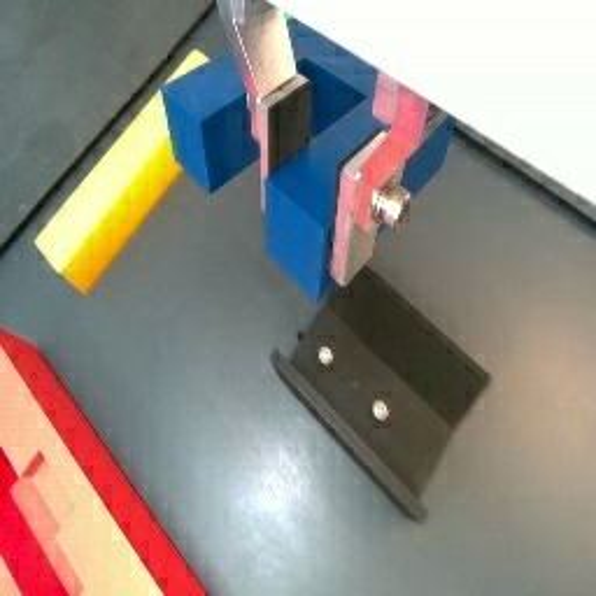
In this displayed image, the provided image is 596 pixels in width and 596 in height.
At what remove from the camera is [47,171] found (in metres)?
0.355

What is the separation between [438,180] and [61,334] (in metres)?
0.351

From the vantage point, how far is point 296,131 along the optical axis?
0.148 m

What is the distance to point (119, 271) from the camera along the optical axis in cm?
33.2

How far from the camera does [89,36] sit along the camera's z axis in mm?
354

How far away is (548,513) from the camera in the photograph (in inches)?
9.63

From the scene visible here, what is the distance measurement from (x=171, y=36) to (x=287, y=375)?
0.322 m

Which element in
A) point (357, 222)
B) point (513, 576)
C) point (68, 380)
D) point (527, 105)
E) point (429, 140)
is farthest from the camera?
point (68, 380)

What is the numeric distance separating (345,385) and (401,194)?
0.584 feet

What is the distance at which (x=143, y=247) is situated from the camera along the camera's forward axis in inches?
13.26

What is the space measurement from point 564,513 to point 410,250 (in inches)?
6.89

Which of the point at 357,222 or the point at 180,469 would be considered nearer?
the point at 357,222

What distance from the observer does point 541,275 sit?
290mm

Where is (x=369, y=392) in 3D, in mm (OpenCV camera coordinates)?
(58, 51, 273)

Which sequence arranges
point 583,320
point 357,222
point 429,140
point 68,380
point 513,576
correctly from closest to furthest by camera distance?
point 357,222 → point 429,140 → point 513,576 → point 583,320 → point 68,380

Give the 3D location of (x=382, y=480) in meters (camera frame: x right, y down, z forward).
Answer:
(0.055, 0.081, 0.217)

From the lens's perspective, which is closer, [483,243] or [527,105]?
[527,105]

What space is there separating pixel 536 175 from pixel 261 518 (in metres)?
0.305

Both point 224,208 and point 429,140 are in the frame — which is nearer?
point 429,140

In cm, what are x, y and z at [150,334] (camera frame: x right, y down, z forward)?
(-12.1, 2.2, 31.2)

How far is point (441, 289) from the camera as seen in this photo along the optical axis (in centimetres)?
29.6

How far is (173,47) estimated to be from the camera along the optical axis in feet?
1.305
